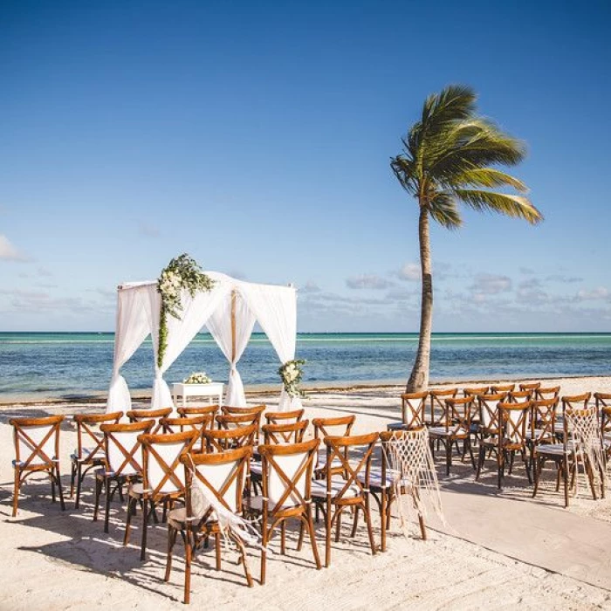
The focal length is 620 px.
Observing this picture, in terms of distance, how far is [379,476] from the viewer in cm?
591

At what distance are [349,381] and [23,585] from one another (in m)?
27.5

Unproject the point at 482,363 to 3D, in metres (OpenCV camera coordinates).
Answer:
(13.19, 4.33, 46.41)

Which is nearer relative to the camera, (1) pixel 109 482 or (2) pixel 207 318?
(1) pixel 109 482

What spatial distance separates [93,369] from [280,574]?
35588mm

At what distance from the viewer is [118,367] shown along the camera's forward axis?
10766mm

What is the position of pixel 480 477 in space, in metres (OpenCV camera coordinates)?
(2.26, 2.23, 8.03)

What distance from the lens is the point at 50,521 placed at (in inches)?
244

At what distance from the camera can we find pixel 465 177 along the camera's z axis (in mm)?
14695

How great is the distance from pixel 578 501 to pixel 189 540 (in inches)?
175

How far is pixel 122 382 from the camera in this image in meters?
10.6

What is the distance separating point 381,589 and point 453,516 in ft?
6.81

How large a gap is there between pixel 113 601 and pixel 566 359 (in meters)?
53.4

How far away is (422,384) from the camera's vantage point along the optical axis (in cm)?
1453

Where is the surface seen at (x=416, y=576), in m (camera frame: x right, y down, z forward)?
(0.85, 2.06, 4.72)

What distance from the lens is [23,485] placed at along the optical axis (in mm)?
7609

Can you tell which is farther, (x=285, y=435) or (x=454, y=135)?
(x=454, y=135)

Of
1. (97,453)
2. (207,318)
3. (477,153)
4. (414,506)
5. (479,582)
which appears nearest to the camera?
(479,582)

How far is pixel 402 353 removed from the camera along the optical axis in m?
60.1

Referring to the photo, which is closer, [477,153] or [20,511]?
[20,511]

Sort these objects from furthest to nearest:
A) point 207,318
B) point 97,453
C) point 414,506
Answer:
point 207,318 → point 97,453 → point 414,506

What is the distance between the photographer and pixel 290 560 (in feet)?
16.6

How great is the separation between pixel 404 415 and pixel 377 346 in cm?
6796
